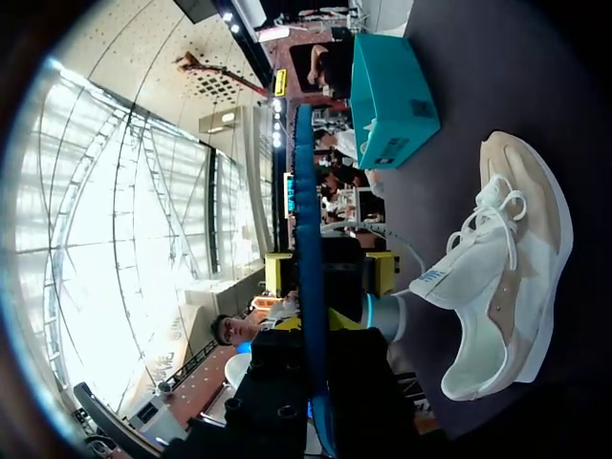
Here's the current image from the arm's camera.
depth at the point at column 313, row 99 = 512.8 cm
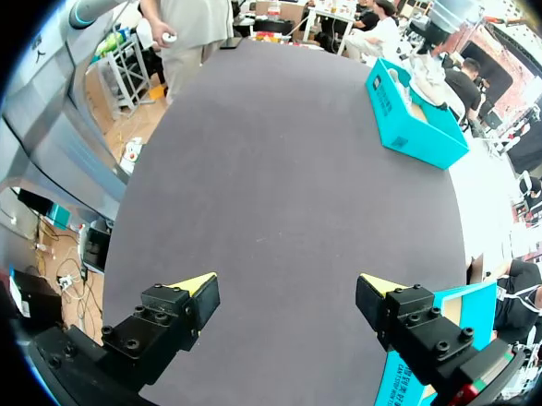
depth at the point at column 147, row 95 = 157.5 cm
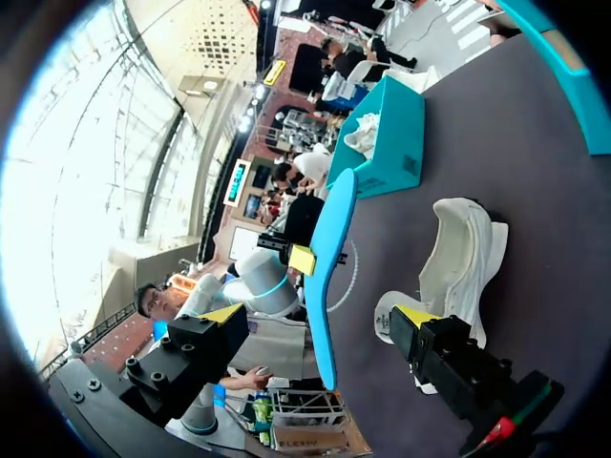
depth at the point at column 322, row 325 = 18.6 cm
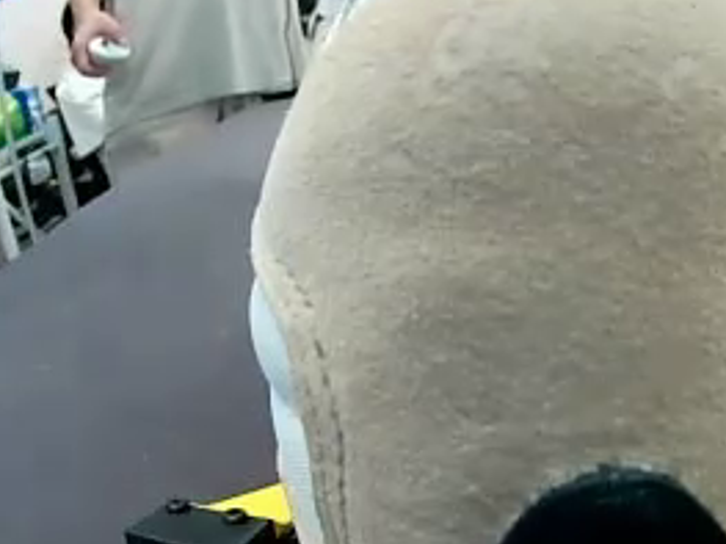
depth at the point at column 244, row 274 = 29.4 cm
